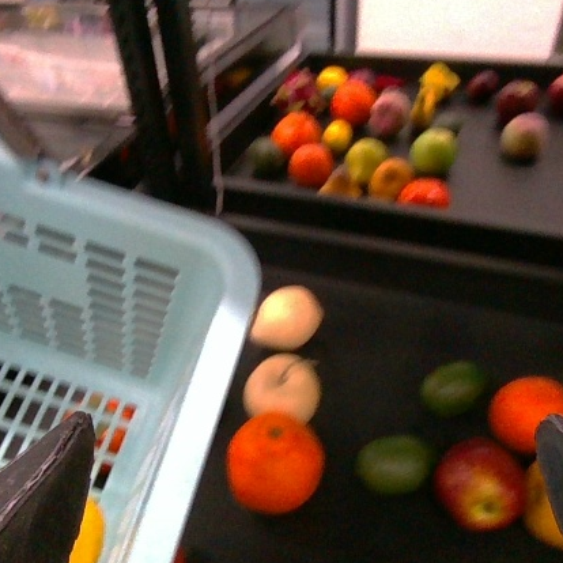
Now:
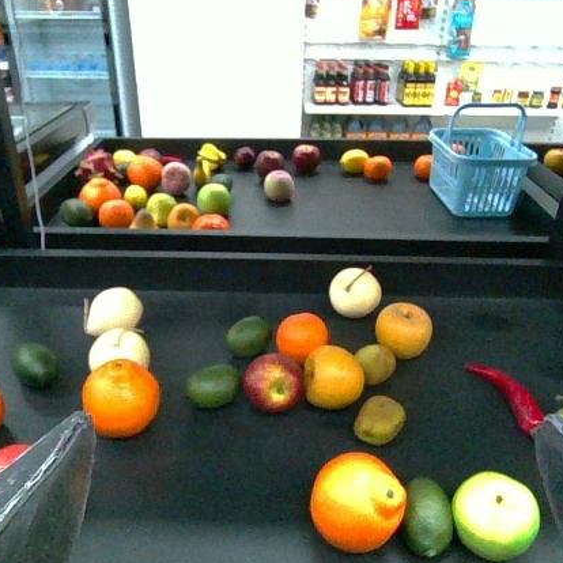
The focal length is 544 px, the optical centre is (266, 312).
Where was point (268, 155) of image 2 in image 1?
[516, 90]
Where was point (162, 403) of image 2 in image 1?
[325, 470]
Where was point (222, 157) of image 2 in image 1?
[452, 83]
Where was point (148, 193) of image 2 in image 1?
[353, 133]
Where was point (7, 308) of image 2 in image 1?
hidden
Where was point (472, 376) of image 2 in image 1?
out of view
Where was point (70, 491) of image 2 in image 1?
on the gripper
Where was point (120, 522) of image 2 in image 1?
out of view
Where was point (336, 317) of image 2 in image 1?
out of view
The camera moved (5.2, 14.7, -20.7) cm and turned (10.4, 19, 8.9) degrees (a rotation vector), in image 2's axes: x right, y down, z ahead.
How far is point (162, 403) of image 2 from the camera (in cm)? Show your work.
In image 1: (325, 470)
Lens distortion: small
Without the rotation = (325, 470) rotated by (-10.4, -19, -8.9) degrees = (175, 590)
Shift in y = 590 − 403 = 187 px
Pixels from centre = 590 − 312 = 278 px
Depth = (focal length × move down − pixels from centre × move ahead) / shift = (544 × 14.7 − 278 × (-20.7)) / 187 = (7996.8 − (-5754.6)) / 187 = 13751.4 / 187 = 73.5 cm
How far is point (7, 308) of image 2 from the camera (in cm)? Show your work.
In image 1: hidden, so can't triangulate
Depth by eye ≈ 95.8 cm
